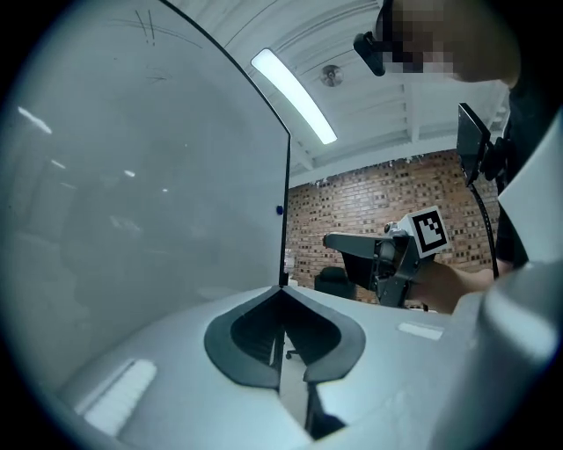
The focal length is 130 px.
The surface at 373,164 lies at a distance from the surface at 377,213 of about 73 centimeters.
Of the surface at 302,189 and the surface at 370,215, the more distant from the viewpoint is the surface at 302,189.
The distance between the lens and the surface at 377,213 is 146 centimeters.
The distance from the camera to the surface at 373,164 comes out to 159 centimeters.
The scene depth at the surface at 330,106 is 128 centimeters.
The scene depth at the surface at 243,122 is 28 centimeters.
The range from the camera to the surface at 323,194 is 202 centimeters.
